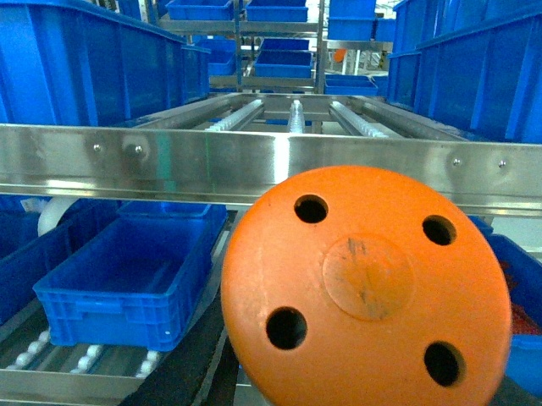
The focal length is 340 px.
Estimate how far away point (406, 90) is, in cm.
99.9
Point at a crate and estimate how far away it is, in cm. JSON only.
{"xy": [121, 298], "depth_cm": 73.5}
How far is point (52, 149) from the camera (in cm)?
43.2
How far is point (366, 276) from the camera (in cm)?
7.2
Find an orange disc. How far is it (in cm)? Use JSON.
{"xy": [366, 298], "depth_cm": 7.1}
